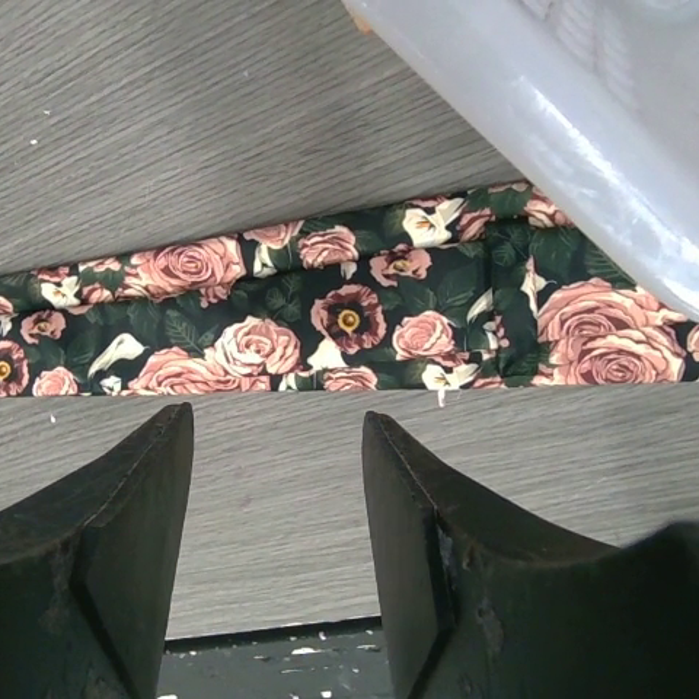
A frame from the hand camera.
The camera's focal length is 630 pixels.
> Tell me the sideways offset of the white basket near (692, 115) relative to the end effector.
2.8 inches right
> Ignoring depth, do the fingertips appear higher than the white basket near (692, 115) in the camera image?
no
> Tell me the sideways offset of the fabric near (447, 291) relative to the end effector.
2.1 inches right
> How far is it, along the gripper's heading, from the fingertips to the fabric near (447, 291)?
2.2 inches
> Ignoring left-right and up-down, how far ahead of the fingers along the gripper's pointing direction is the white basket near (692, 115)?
0.5 inches
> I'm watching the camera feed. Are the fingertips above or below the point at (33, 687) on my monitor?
above
